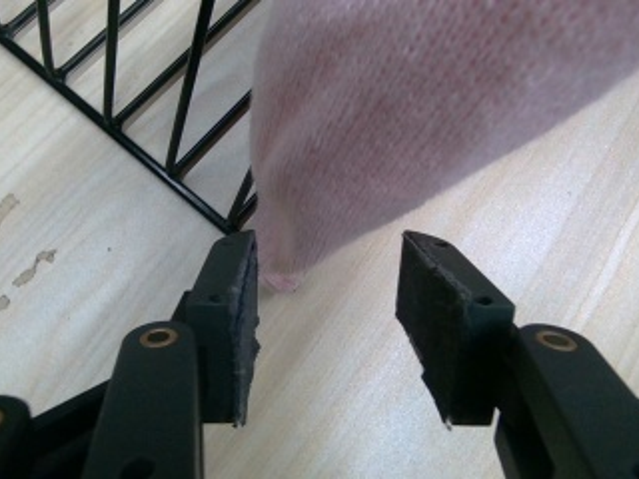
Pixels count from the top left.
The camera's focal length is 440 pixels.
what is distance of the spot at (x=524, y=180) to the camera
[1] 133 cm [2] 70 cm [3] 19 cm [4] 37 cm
[3] 19 cm
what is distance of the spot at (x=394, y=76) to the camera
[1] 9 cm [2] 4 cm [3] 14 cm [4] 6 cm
[4] 6 cm
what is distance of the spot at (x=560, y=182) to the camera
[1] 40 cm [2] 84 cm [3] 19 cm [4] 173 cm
[3] 19 cm
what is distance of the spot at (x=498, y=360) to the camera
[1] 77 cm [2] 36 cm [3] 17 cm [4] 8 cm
[4] 8 cm
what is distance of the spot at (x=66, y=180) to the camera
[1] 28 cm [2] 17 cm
[2] 17 cm
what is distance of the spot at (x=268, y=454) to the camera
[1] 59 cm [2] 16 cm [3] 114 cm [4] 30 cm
[2] 16 cm
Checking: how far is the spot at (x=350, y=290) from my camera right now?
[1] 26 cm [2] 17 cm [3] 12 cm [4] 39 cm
[2] 17 cm
